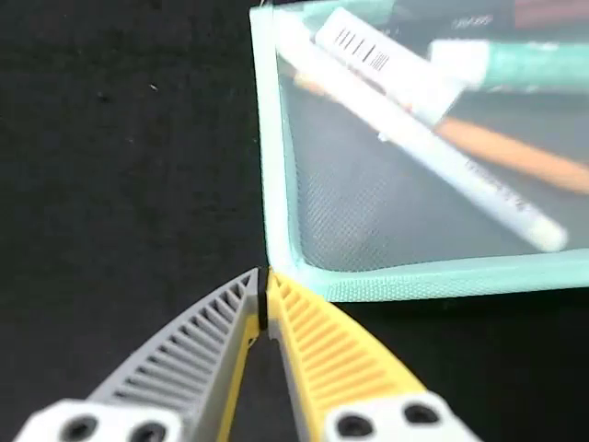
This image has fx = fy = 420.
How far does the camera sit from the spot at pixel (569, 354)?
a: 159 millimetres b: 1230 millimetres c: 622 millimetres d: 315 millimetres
a
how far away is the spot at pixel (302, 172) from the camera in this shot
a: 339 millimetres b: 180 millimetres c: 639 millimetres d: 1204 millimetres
b
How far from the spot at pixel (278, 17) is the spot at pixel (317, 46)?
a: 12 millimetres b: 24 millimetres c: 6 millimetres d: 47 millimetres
b
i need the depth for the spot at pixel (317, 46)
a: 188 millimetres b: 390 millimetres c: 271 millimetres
a
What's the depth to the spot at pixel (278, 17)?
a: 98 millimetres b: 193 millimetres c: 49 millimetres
b
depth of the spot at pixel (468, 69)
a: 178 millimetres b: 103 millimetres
a
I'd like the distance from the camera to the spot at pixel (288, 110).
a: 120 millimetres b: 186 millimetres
b
